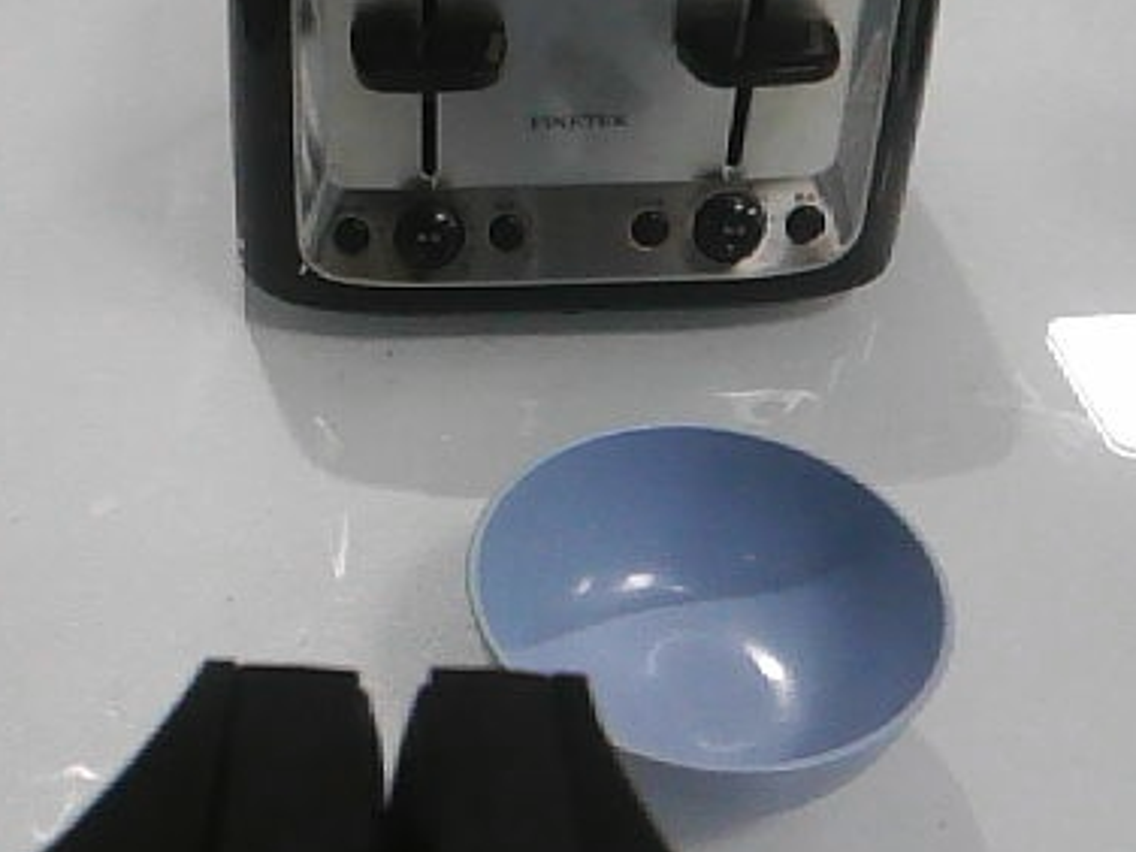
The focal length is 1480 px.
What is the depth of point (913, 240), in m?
0.651
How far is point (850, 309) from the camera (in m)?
0.614
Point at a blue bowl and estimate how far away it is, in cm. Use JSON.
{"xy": [750, 617], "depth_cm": 47.9}
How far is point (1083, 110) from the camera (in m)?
0.729
